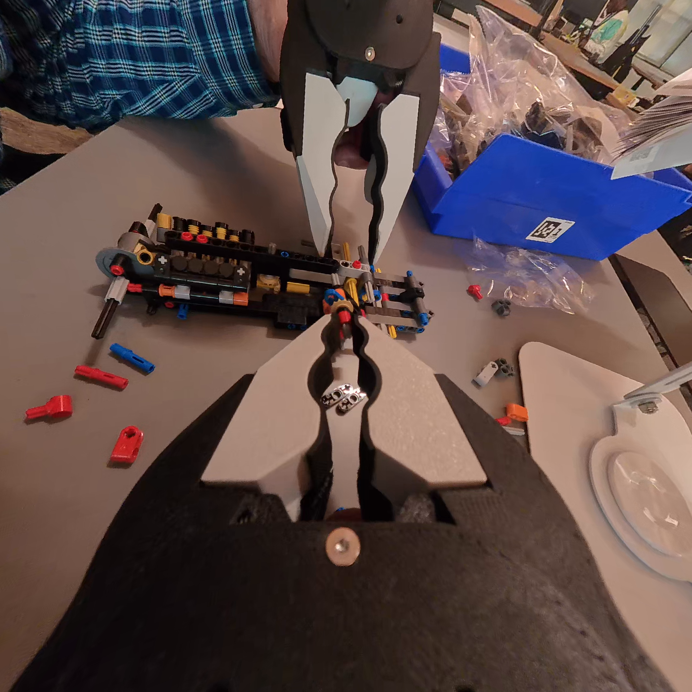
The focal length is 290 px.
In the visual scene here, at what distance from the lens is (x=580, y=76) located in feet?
10.10

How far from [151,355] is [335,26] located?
204 millimetres

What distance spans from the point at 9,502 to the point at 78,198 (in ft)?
0.64

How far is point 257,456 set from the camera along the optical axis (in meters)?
0.07

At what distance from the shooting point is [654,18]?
427.3 centimetres

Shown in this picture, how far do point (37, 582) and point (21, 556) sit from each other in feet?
0.04

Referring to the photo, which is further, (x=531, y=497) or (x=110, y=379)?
(x=110, y=379)

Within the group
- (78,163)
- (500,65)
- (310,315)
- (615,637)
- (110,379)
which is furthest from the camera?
(500,65)

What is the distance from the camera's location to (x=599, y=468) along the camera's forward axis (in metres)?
0.20

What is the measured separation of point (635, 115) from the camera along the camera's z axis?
1.92 metres

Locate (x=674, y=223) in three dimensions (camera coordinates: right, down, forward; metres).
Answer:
(2.056, -0.764, 1.819)

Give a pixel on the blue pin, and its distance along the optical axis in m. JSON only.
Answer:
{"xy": [131, 358], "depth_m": 0.154}

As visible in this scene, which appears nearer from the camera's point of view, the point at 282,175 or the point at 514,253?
the point at 282,175

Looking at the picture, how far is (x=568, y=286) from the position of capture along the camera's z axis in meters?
0.31

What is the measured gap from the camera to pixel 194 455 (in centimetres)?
6.8

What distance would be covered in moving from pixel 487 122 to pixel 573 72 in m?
4.50

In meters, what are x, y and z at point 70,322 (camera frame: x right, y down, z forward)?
(-0.152, -0.013, 0.160)

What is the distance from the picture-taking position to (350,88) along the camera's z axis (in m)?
0.18
